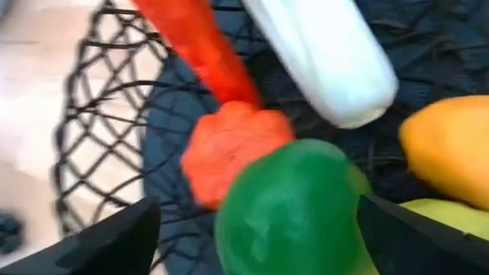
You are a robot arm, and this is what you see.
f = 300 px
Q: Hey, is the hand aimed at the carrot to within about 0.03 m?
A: no
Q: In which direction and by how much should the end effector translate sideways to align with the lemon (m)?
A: right: 0.095 m
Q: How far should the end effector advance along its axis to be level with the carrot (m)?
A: 0.098 m
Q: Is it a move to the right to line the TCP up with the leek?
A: yes
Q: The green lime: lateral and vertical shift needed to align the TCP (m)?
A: right: 0.012 m, then down: 0.007 m
